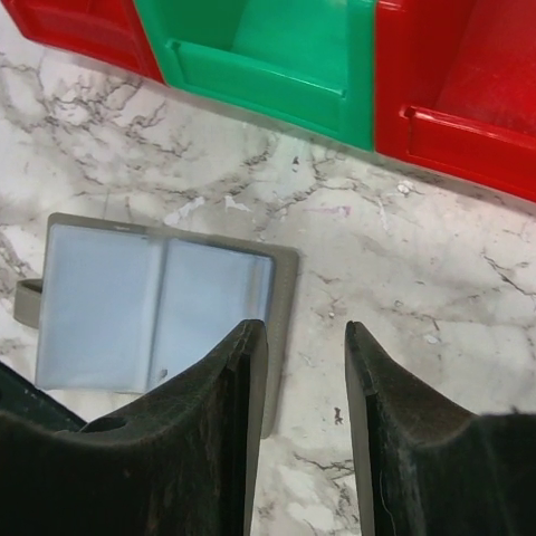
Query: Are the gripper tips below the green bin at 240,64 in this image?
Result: Yes.
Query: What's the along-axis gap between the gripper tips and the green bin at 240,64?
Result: Along the tool axis, the green bin at 240,64 sits beyond the tool tip by 129 millimeters.
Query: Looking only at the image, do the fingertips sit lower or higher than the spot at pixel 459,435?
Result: The fingertips are higher in the image.
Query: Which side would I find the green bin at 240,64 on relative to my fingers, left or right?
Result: For alignment with the green bin at 240,64, the direction of travel is left.
